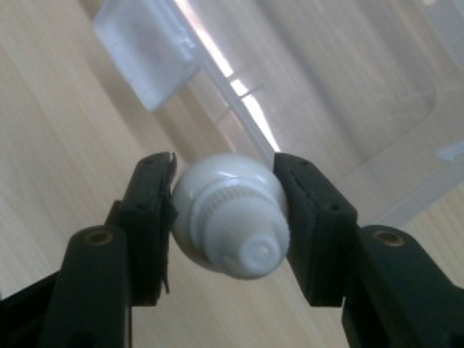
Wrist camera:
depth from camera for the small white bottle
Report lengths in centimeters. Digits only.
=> 7.5
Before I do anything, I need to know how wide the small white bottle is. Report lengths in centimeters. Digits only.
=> 2.6
